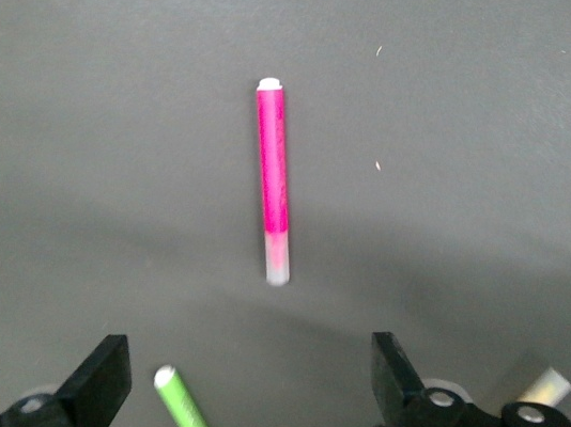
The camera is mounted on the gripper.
What's the distance from my viewpoint to point (x=303, y=319)? -> Point (x=303, y=319) sits about 302 mm away.
What's the distance from my viewpoint to point (x=294, y=339)? -> Point (x=294, y=339) sits about 306 mm away.
What's the distance from my viewpoint to point (x=33, y=410)? -> Point (x=33, y=410) sits about 103 mm away.
What's the distance from my viewpoint to point (x=24, y=263)? -> Point (x=24, y=263) sits about 290 mm away.
What's the distance from my viewpoint to point (x=403, y=127)? -> Point (x=403, y=127) sits about 266 mm away.
What's the distance from my viewpoint to point (x=494, y=222)? -> Point (x=494, y=222) sits about 282 mm away.
Need depth of point (x=320, y=357) from the camera. -> Maybe 309 mm.
How far from point (x=403, y=127) is point (x=24, y=263)? -> I'd say 278 mm.
